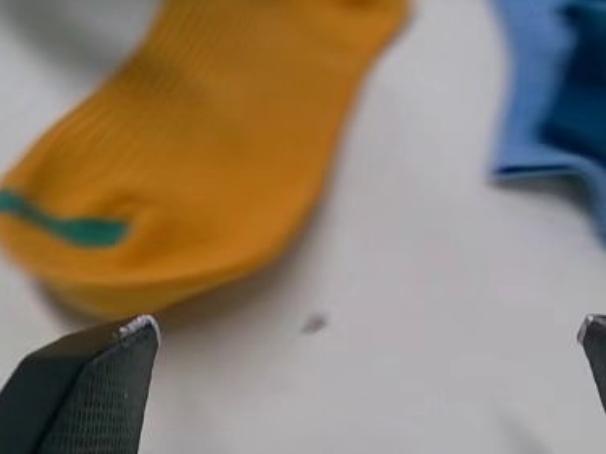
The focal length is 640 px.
<question>Can you tell how far pixel (346, 126) is from the camera (cm)? No need to be exact.</question>
<answer>21</answer>
<question>What depth does the camera see pixel (325, 343) at (cm)? No need to be exact.</question>
<answer>16</answer>
<question>Do you think pixel (76, 430) or pixel (362, 120) is closer to the camera?</question>
<answer>pixel (76, 430)</answer>
<question>Give me the range from the camera to pixel (173, 94). In cm, please. No need to be exact.</question>
<answer>19</answer>
<question>camera to pixel (545, 138) distance pls
In cm, please. No need to be exact.</question>
<answer>21</answer>
<question>distance pixel (362, 120) and pixel (325, 343)
In cm, please. No need to be exact.</question>
<answer>9</answer>
<question>What depth does the camera see pixel (197, 84) at (cm)? No need to be exact.</question>
<answer>20</answer>
